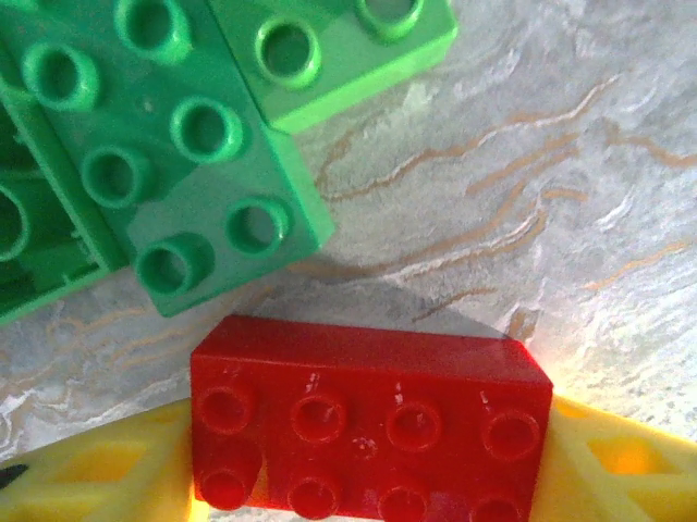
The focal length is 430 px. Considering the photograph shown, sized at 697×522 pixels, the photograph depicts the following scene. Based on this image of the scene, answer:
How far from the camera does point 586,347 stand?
0.090m

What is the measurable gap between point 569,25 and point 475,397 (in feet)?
0.225

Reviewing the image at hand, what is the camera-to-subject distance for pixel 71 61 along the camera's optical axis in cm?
6.4

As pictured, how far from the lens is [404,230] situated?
0.087 meters

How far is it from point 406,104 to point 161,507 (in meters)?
0.080

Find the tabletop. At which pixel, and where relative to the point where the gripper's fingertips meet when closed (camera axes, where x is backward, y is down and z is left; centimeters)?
(523, 163), offset (1.1, -5.4, -3.1)

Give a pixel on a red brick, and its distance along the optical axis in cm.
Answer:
[370,419], 7.6 cm

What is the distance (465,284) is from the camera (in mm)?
88

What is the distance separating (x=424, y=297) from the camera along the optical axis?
90mm

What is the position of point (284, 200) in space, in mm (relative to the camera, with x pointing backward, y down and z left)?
(-67, -10, 11)

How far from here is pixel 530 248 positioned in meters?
0.086

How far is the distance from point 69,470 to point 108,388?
0.121ft

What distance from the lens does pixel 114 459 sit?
7.2cm

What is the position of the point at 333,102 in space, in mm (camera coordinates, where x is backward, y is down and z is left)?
(-70, -26, 3)

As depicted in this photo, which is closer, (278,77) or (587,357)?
(278,77)

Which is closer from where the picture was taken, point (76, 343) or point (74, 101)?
point (74, 101)

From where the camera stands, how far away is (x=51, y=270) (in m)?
0.072

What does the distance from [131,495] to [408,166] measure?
0.230ft
